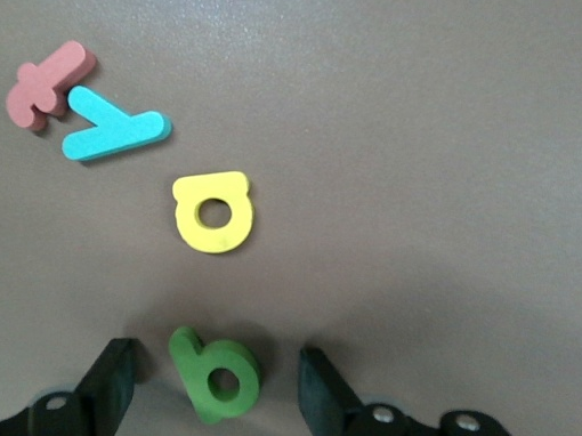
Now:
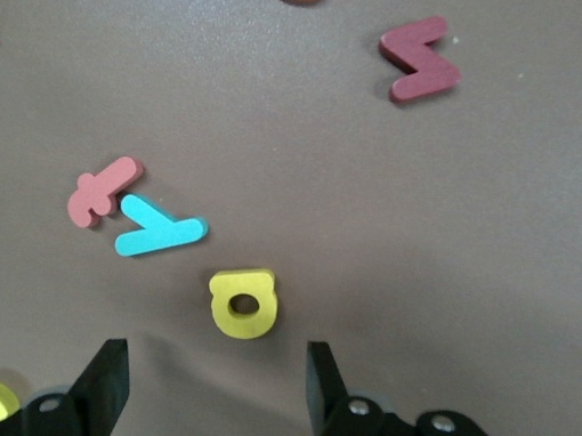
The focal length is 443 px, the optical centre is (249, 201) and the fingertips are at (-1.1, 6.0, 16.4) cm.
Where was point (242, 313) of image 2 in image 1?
[212, 225]
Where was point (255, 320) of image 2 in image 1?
[226, 230]
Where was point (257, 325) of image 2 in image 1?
[229, 236]
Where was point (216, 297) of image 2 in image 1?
[180, 203]
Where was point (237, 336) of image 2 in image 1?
[207, 249]
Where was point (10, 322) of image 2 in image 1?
out of view
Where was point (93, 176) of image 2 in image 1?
[35, 66]
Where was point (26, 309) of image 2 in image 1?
out of view
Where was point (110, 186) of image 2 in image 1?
[55, 77]
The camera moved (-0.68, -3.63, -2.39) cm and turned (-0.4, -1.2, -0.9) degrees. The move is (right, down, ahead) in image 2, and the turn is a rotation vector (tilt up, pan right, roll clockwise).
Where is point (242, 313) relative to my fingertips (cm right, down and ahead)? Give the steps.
Same point in image 1: (212, 225)
Lens distortion: small
Corrected for the turn = (212, 225) rotated by (0.4, 1.2, 0.9) degrees = (221, 221)
Parallax in y = 221 - 313 = -92 px
Pixels from centre = 221 - 201 = 20 px
Depth = (focal length × move down - pixels from centre × move ahead) / parallax = (443 × (-3.63) - 20 × (-2.39)) / (-92) = (-1608.09 - (-47.8)) / (-92) = -1560.29 / (-92) = 17.0 cm
Right of the camera = (x - centre x) × depth / focal length = (242 - 249) × 17.0 / 443 = -0.3 cm
Down from the camera = (y - centre y) × depth / focal length = (313 - 201) × 17.0 / 443 = 4.3 cm
From the fingertips = (right, down, depth) - fingertips = (-0.3, 4.3, 17.0) - (-1.1, 6.0, 16.4) = (0.8, -1.7, 0.6) cm
If I closed now, would that point be between the fingertips? maybe
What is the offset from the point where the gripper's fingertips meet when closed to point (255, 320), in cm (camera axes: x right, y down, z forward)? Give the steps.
Same point in image 1: (226, 230)
Lens distortion: small
Corrected for the turn = (226, 230) rotated by (0.4, 1.2, 0.9) degrees = (235, 227)
Parallax in y = 227 - 320 = -93 px
Pixels from centre = 227 - 201 = 26 px
Depth = (focal length × move down - pixels from centre × move ahead) / parallax = (443 × (-3.63) - 26 × (-2.39)) / (-93) = (-1608.09 - (-62.14)) / (-93) = -1545.95 / (-93) = 16.6 cm
Right of the camera = (x - centre x) × depth / focal length = (255 - 249) × 16.6 / 443 = 0.2 cm
Down from the camera = (y - centre y) × depth / focal length = (320 - 201) × 16.6 / 443 = 4.5 cm
From the fingertips = (right, down, depth) - fingertips = (0.2, 4.5, 16.6) - (-1.1, 6.0, 16.4) = (1.3, -1.5, 0.2) cm
If I closed now, would that point be between the fingertips? maybe
